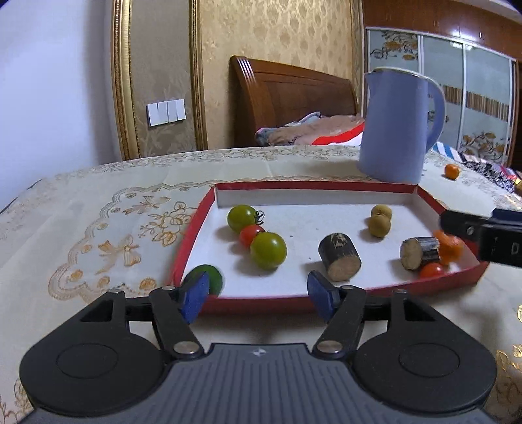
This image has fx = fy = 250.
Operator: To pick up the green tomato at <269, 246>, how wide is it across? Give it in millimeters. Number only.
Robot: 34
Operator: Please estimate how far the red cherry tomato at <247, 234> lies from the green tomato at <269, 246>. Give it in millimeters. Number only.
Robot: 35
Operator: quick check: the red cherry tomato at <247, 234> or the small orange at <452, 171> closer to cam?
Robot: red cherry tomato
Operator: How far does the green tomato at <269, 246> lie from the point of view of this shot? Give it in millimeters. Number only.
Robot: 224
